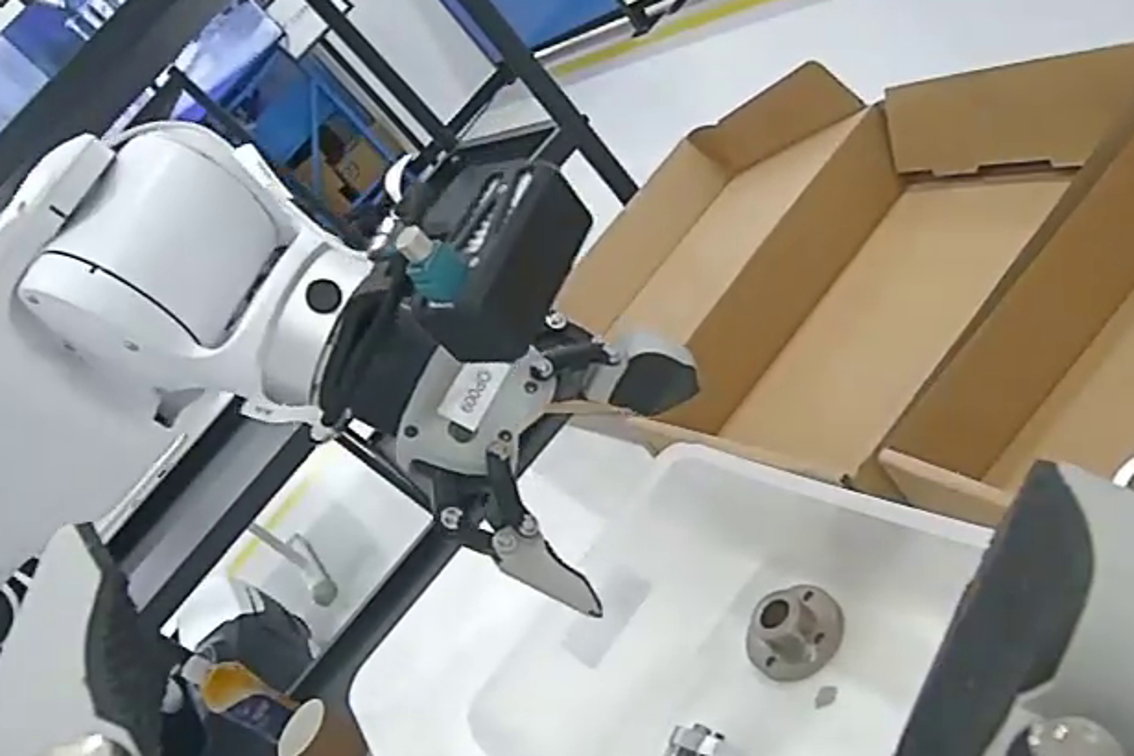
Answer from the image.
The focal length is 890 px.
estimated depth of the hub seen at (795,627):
454 millimeters
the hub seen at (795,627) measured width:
55 millimeters
